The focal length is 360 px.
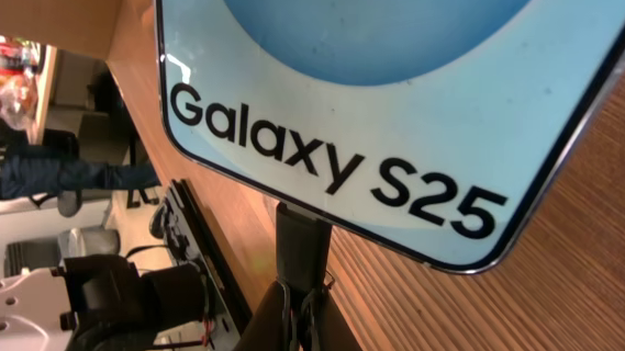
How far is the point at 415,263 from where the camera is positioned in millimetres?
248

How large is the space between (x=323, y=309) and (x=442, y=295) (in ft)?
0.617

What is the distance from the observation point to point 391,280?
261 mm

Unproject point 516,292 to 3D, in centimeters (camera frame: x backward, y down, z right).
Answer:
(-20.6, 6.6, 11.6)

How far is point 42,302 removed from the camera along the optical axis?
10.36 inches

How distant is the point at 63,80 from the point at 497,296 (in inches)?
89.00

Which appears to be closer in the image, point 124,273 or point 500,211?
point 500,211

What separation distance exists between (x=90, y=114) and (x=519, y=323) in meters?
2.387

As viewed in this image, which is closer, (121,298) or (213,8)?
(213,8)

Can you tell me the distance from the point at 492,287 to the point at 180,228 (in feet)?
1.121

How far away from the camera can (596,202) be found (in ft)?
0.591

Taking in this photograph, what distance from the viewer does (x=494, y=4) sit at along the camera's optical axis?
0.042m

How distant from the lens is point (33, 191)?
1.677 metres

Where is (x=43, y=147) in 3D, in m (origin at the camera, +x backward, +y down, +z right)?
(-1.815, -0.148, -1.424)

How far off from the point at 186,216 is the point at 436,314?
303 mm

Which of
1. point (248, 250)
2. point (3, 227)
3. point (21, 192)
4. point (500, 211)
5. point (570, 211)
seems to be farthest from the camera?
point (3, 227)

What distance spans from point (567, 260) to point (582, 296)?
0.060 ft

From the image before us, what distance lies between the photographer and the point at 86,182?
1849 mm

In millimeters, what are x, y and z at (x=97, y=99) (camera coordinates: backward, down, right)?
(-2030, -449, -1268)

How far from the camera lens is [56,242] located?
2.925 m

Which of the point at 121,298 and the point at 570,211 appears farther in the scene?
the point at 121,298

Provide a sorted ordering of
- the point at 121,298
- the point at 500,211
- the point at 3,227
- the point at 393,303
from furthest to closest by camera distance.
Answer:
the point at 3,227, the point at 121,298, the point at 393,303, the point at 500,211

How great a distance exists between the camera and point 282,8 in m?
0.052
